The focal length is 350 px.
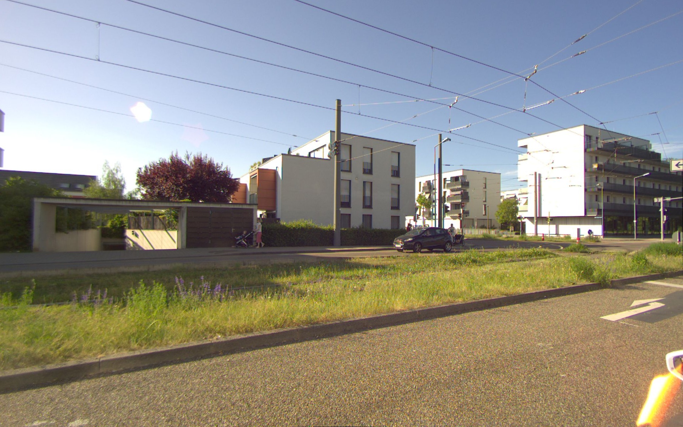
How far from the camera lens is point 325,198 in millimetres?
28827

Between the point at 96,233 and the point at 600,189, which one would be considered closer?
the point at 96,233

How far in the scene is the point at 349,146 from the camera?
30195 mm

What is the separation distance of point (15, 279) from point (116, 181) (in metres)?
48.8

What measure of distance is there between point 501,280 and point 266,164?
82.2 ft

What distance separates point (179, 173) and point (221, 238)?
8256mm

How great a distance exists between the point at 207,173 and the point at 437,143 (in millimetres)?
21097

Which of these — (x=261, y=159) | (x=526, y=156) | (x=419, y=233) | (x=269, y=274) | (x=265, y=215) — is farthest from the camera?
(x=526, y=156)

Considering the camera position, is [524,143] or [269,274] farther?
[524,143]

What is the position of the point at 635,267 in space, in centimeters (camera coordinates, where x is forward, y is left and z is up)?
(994, -827, -139)

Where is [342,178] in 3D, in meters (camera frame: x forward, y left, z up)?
(30.07, 0.12, 3.08)

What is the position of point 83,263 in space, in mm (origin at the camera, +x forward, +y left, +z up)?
(11866, 8833, -1556)

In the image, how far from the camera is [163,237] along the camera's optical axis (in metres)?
26.1

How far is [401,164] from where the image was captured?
109 ft

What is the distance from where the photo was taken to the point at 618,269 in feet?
31.7

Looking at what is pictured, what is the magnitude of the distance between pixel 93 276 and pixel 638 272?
14542mm

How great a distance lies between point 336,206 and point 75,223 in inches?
748

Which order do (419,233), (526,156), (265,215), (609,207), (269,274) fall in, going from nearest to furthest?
(269,274) < (419,233) < (265,215) < (609,207) < (526,156)

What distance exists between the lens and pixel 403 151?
3348cm

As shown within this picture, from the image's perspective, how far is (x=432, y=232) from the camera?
21170 millimetres

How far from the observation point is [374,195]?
1242 inches

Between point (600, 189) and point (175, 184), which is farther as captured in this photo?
point (600, 189)

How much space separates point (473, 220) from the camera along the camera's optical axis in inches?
2879
